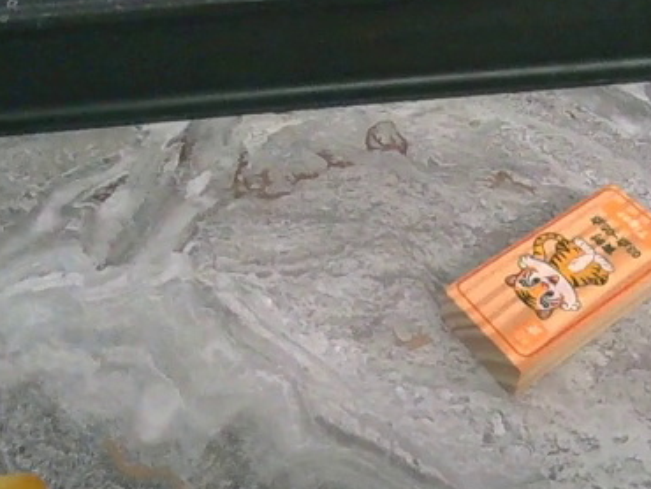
Which is further off, the orange tiger-printed wooden tile at x=569, y=282 or pixel x=639, y=51? Format: JSON
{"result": "pixel x=639, y=51"}
What distance is there between pixel x=146, y=88 and the orange tiger-printed wooden tile at x=569, y=282 (centimeters)? Round it. Format: JSON
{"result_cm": 15}
Guess how far pixel x=7, y=182 is from the lens. Use centimeters. Round it. Format: JSON
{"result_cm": 23}
